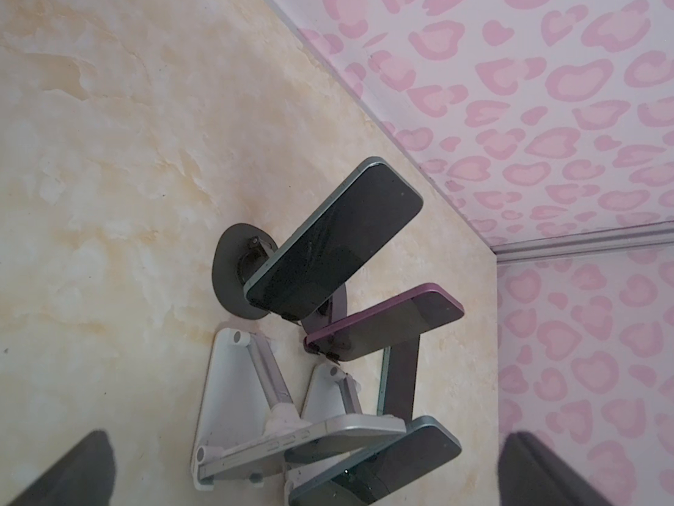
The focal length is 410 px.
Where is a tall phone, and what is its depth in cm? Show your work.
Pixel: (372, 204)
Edge pixels: (268, 309), (400, 176)
Span in the image = sqrt((400 - 268)^2 + (309 - 176)^2) = 187 px
Real span: about 14.5 cm
Depth = focal length * real span / span in the image = 410 * 14.5 / 187 = 31.8 cm
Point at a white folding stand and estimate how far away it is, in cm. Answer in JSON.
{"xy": [262, 443], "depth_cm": 26.7}
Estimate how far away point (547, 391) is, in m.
0.787
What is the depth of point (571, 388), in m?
0.765
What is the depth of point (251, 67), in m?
0.437
